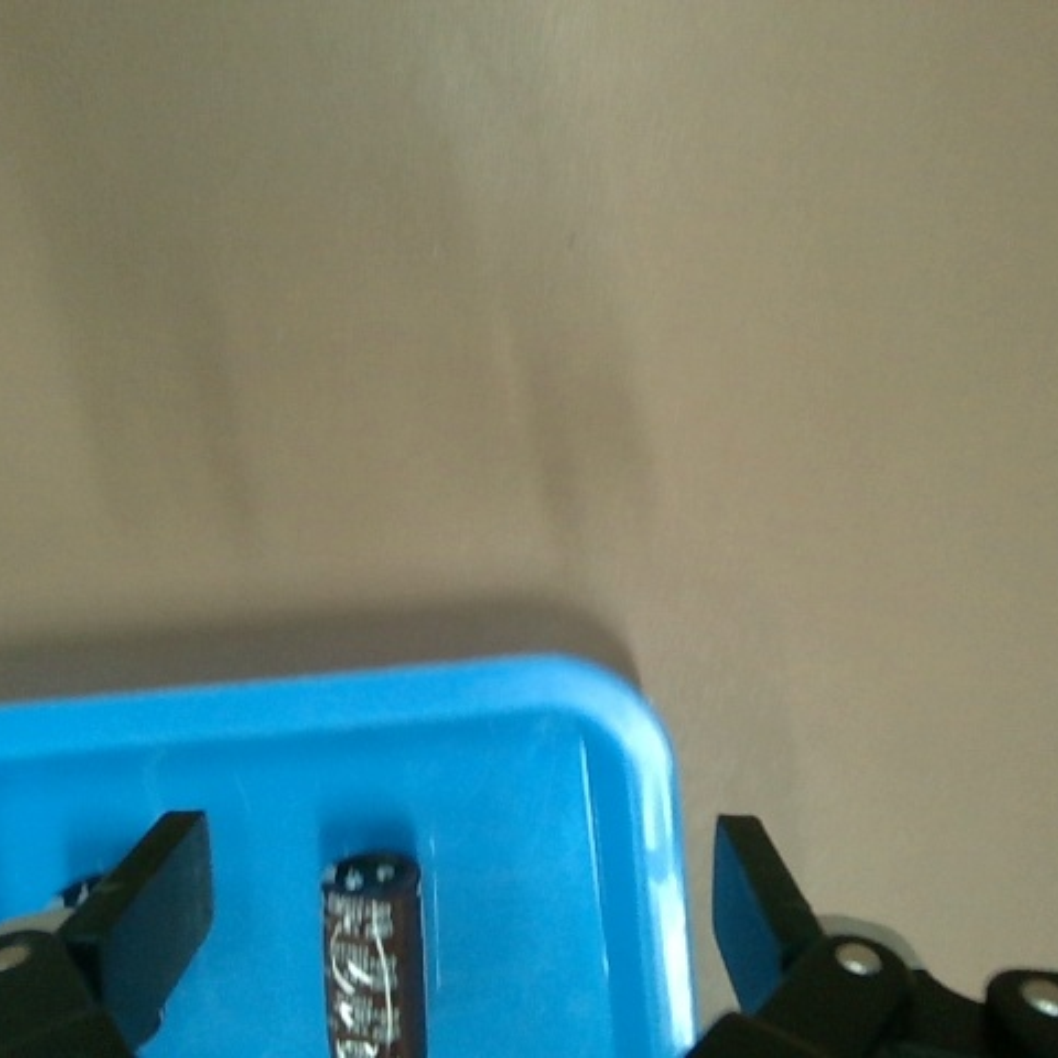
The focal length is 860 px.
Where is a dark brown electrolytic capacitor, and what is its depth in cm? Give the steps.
Location: (373, 959)
Endpoints: (326, 957), (423, 954)
Span in the image = sqrt((423 - 326)^2 + (957 - 954)^2) = 97 px
Actual span ≈ 2.8 cm
Distance = focal length * actual span / span in the image = 860 * 2.8 / 97 = 24.8 cm
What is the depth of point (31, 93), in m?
0.246
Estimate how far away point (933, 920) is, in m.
0.271
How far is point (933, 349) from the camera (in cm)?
24.9
